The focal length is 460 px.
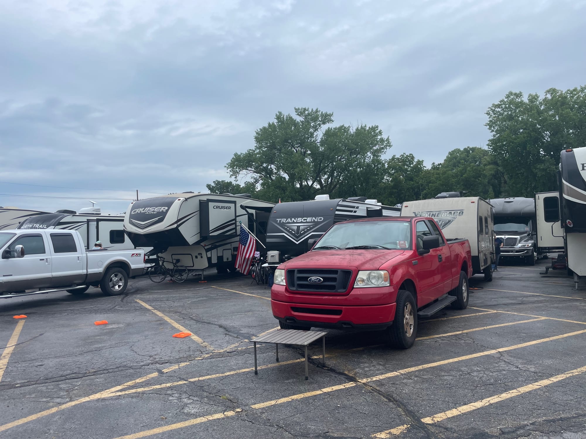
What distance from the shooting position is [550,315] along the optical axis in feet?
27.9

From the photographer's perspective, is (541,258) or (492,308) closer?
(492,308)

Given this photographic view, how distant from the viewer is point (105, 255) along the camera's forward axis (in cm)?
1309

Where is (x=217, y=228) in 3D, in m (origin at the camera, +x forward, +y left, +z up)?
(16.17, 2.68, -0.33)

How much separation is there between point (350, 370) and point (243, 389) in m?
1.35

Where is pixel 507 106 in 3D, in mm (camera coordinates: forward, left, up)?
(37781, -17690, 9347)

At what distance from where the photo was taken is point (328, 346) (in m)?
6.63

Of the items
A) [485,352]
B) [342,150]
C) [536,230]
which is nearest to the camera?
[485,352]

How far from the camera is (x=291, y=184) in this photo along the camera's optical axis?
151 ft

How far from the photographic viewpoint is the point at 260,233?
18.2m

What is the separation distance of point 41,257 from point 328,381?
914cm

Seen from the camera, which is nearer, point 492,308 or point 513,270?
point 492,308

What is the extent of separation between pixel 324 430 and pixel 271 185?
41770 mm

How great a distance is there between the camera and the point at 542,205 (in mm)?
15281

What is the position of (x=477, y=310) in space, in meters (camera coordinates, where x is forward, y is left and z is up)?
(9.36, -3.77, -1.85)

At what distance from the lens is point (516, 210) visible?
2116 centimetres

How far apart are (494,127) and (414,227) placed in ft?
113

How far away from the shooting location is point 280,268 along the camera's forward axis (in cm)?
653

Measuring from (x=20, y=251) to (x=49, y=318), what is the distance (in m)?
1.89

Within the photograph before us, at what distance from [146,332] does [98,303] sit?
4.72 metres

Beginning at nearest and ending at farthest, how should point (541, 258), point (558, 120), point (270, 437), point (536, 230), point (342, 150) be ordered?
point (270, 437) → point (536, 230) → point (541, 258) → point (558, 120) → point (342, 150)

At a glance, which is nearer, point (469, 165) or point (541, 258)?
point (541, 258)

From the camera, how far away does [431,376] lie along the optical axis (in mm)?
5180
